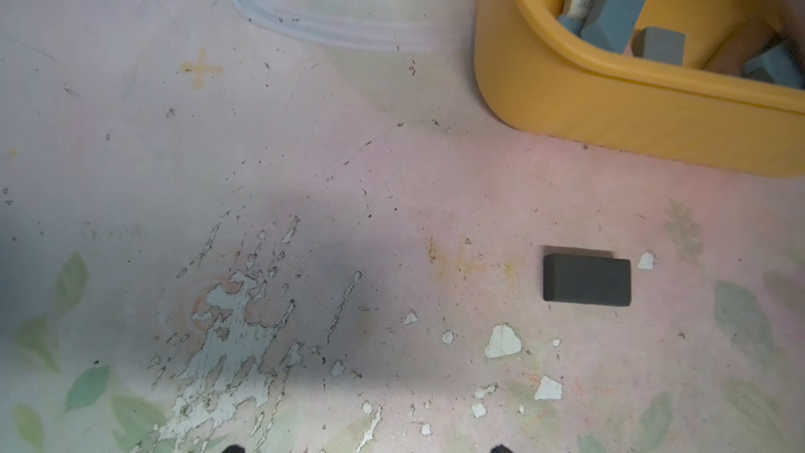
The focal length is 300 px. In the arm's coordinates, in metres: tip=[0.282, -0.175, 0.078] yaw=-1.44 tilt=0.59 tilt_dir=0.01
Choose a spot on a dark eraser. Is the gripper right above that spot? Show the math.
Dark eraser: at (581, 278)
Spot straight below the gripper: (360, 386)
Gap right in the picture: about 0.121 m
Gap up in the picture: about 0.055 m
Picture right, in the arm's axes = (cos(yaw), sin(yaw)) = (cos(-1.44), sin(-1.44)) = (0.130, -0.991)
Picture up, in the arm's axes = (-sin(yaw), cos(yaw)) = (0.991, 0.130)
Move = gap right * picture right + gap up * picture up = 0.121 * (0.130, -0.991) + 0.055 * (0.991, 0.130) = (0.070, -0.113) m
Target = tip + move = (0.282, -0.175) + (0.070, -0.113) = (0.352, -0.288) m
Distance to move = sqrt(0.070^2 + (-0.113)^2) = 0.133 m
Lined up (within 0.02 m)? 0.133 >= 0.02, so no
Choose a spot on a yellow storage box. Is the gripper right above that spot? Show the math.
Yellow storage box: at (566, 89)
Spot straight below the gripper: (360, 386)
Gap right in the picture: about 0.089 m
Gap up in the picture: about 0.130 m
Picture right, in the arm's axes = (cos(yaw), sin(yaw)) = (cos(-1.44), sin(-1.44)) = (0.130, -0.991)
Picture up, in the arm's axes = (-sin(yaw), cos(yaw)) = (0.991, 0.130)
Move = gap right * picture right + gap up * picture up = 0.089 * (0.130, -0.991) + 0.130 * (0.991, 0.130) = (0.140, -0.071) m
Target = tip + move = (0.282, -0.175) + (0.140, -0.071) = (0.422, -0.246) m
Distance to move = sqrt(0.140^2 + (-0.071)^2) = 0.157 m
Lined up (within 0.02 m)? 0.157 >= 0.02, so no
